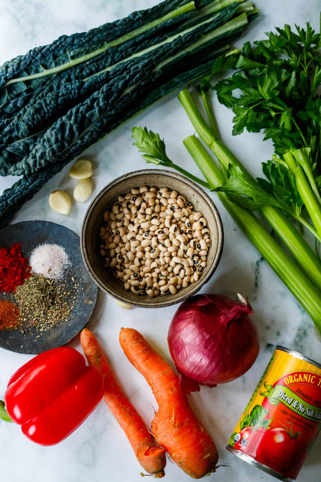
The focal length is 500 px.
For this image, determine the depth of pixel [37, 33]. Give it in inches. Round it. 22 inches
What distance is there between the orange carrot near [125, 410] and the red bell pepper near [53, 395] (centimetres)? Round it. 8 centimetres
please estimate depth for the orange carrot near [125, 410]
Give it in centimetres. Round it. 52 centimetres
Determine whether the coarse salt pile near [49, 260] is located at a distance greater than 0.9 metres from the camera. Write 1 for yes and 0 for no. 0
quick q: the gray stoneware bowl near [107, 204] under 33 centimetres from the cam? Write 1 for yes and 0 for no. 0
